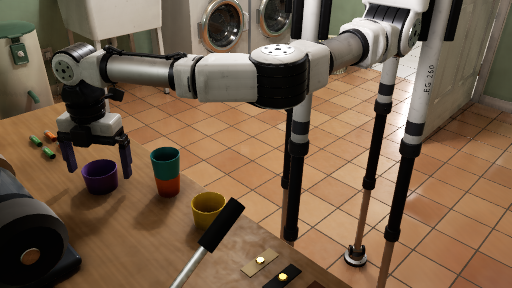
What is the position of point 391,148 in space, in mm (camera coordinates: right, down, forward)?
(835, 28, 2585)

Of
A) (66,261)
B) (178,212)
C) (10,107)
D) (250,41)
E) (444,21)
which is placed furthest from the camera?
(250,41)

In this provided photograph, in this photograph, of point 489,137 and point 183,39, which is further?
point 183,39

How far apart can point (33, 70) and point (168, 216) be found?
2245mm

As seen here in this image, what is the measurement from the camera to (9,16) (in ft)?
9.129

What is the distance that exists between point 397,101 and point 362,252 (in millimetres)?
1746

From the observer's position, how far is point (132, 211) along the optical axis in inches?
31.95

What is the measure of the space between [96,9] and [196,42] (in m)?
0.832

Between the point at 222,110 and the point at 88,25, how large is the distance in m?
1.024

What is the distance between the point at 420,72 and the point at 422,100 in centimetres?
7.5

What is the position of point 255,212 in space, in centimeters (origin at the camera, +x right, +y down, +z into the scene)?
(-0.2, 33.4, 204.3)

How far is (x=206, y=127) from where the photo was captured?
2.782m

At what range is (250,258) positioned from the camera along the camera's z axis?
0.711 metres

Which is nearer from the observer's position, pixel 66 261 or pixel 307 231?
pixel 66 261

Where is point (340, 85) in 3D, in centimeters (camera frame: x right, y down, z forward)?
(69.3, -47.9, 343.7)

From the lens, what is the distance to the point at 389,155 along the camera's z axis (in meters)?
2.514

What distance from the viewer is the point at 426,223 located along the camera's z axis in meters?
1.993

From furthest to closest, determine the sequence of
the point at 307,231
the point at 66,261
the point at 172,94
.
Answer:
1. the point at 172,94
2. the point at 307,231
3. the point at 66,261

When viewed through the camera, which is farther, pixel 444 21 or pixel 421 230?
pixel 421 230

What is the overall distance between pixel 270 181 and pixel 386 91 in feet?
3.396

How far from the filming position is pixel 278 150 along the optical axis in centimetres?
254.5

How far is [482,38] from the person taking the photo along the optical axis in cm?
289.2

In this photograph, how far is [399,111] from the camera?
9.957 feet
